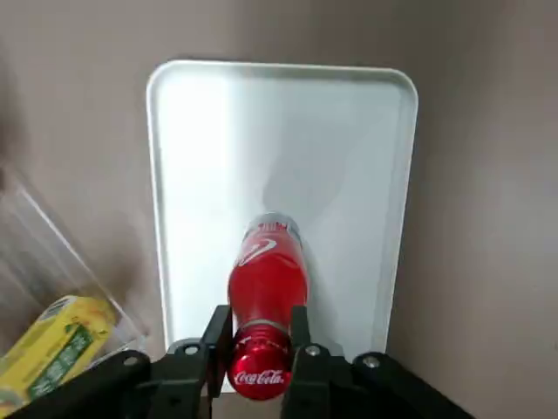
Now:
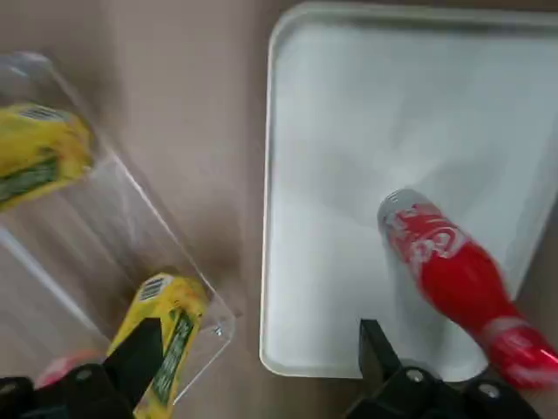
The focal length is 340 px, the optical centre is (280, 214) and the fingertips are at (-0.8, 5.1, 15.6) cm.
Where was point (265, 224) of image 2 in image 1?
[159, 245]
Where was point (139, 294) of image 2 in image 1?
[42, 315]
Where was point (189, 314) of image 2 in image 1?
[88, 330]
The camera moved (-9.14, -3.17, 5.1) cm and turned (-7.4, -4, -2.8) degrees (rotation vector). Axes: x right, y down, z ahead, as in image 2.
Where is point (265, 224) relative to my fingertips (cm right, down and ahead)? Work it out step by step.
In image 1: (159, 245)
Lens distortion: small
Without the rotation = (159, 245) rotated by (7.4, 4, 2.8) degrees = (185, 196)
Parallax in x = 185 - 265 = -80 px
Pixels from centre = 185 - 280 = -95 px
Depth = (focal length * move right - pixels from centre * move ahead) / parallax = (340 * (-9.14) - (-95) * 5.1) / (-80) = (-3107.6 - (-484.5)) / (-80) = -2623.1 / (-80) = 32.8 cm
Right of the camera = (x - centre x) * depth / focal length = (265 - 280) * 32.8 / 340 = -1.4 cm
Down from the camera = (y - centre y) * depth / focal length = (224 - 214) * 32.8 / 340 = 1.0 cm
Offset = (right, down, depth) - fingertips = (-1.4, 1.0, 32.8) - (-0.8, 5.1, 15.6) = (-0.6, -4.1, 17.2) cm
Is that point where the fingertips would close? no
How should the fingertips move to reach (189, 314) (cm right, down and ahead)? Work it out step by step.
In image 1: (88, 330)
Lens distortion: small
Without the rotation = (88, 330) rotated by (7.4, 4, 2.8) degrees = (120, 271)
Parallax in x = 120 - 189 = -69 px
Pixels from centre = 120 - 280 = -160 px
Depth = (focal length * move right - pixels from centre * move ahead) / parallax = (340 * (-9.14) - (-160) * 5.1) / (-69) = (-3107.6 - (-816)) / (-69) = -2291.6 / (-69) = 33.2 cm
Right of the camera = (x - centre x) * depth / focal length = (189 - 280) * 33.2 / 340 = -8.9 cm
Down from the camera = (y - centre y) * depth / focal length = (314 - 214) * 33.2 / 340 = 9.8 cm
Offset = (right, down, depth) - fingertips = (-8.9, 9.8, 33.2) - (-0.8, 5.1, 15.6) = (-8.1, 4.7, 17.6) cm
Is that point where the fingertips would close? no
